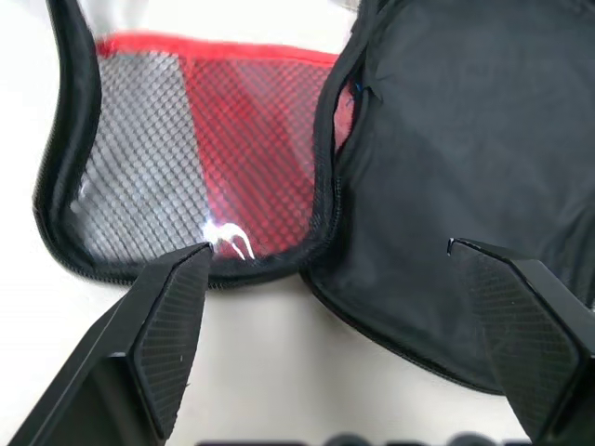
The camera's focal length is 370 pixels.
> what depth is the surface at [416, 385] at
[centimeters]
Roughly 15.6 cm.
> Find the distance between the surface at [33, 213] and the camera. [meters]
Roughly 0.152 m.
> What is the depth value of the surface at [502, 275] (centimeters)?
Roughly 8.0 cm.
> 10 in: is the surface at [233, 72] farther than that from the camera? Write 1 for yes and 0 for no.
0
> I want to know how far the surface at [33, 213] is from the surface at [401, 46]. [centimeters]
Roughly 22.3 cm.
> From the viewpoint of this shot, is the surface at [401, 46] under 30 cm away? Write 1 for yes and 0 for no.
1
